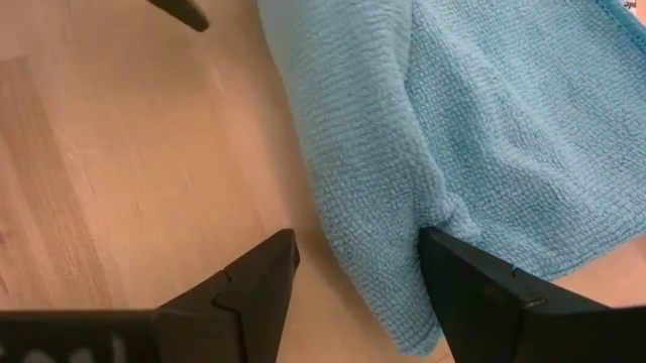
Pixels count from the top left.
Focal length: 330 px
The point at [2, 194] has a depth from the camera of 3 inches.
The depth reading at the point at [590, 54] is 5 inches.
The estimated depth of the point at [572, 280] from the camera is 4 inches.
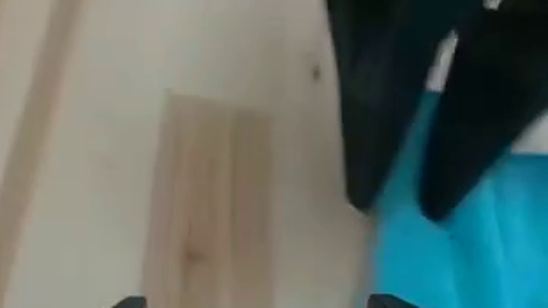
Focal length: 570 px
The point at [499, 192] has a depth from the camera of 9 inches.
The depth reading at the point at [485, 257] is 8 inches.
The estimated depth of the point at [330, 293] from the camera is 7 inches.
